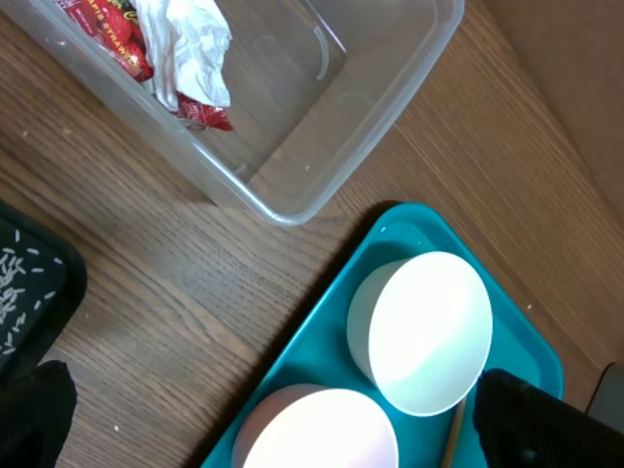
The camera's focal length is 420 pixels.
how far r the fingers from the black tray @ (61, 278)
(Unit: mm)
Around 190 mm, I'd say.

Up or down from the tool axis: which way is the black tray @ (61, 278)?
Move down.

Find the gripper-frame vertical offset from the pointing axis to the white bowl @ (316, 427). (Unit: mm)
Shift 163 mm down.

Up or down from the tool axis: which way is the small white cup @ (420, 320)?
Move the gripper down.

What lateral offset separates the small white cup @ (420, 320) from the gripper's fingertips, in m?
Looks like 0.118 m to the right.

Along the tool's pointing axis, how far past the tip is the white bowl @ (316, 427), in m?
It's 0.123 m.

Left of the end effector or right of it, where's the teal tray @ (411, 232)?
Right!

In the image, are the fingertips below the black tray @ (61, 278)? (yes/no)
Yes.

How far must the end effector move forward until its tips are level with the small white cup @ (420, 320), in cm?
Approximately 20.7 cm.

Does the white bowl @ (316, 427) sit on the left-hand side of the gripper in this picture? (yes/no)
No.

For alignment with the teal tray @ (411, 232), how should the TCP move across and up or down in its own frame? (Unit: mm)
It's 113 mm to the right and 80 mm down in the gripper's frame.

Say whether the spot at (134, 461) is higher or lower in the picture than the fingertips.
The spot at (134, 461) is lower in the picture.

